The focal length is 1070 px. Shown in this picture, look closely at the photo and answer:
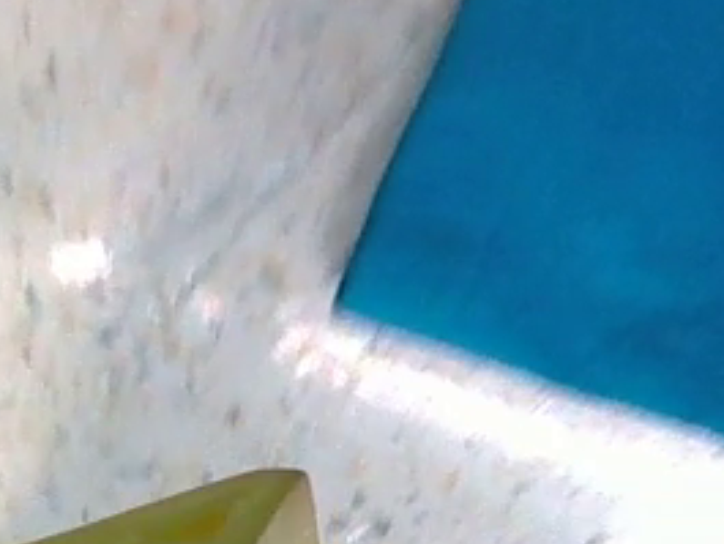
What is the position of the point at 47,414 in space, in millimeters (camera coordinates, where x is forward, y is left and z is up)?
(199, 54, -24)

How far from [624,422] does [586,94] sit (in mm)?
61

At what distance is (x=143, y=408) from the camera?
0.647ft

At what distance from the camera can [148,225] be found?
0.183 meters

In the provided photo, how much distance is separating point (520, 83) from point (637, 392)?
5.9 cm

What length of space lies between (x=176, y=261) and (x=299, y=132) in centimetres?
3.1

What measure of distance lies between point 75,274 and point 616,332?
92mm

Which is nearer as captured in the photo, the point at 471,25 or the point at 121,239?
the point at 471,25

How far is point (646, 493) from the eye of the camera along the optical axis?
7.64 inches

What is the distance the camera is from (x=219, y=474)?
0.660 ft

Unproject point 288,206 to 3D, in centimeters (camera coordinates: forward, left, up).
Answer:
(17.9, 1.2, 1.1)

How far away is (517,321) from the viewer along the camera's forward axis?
18.2 cm

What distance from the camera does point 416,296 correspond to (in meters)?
0.183

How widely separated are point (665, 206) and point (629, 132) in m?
0.014

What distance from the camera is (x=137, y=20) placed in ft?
0.556

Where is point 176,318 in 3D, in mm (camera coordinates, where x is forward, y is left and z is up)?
(190, 31, -7)

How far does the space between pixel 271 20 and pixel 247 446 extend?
0.252ft

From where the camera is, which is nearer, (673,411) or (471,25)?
(471,25)

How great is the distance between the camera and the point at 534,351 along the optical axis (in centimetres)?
18.4

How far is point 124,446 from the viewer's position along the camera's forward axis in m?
0.201
